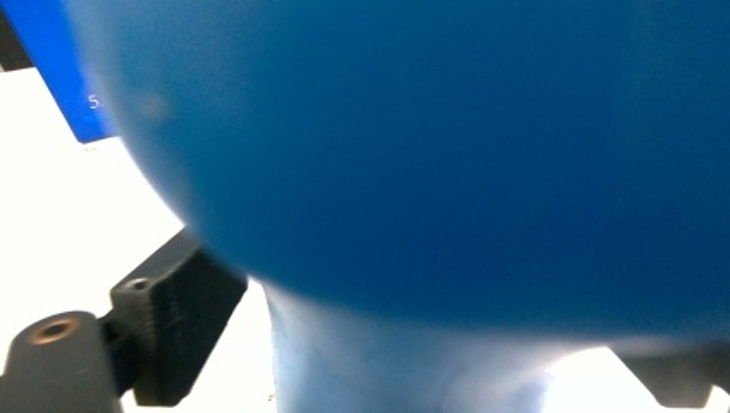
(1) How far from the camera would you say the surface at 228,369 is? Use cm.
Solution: It's roughly 15.3 centimetres from the lens.
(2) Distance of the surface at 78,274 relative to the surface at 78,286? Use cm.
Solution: Close to 0.9 centimetres.
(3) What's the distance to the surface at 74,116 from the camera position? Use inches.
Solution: It's 10.8 inches away.
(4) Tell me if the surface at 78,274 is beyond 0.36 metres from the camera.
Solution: no
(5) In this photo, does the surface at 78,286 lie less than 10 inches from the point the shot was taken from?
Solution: yes
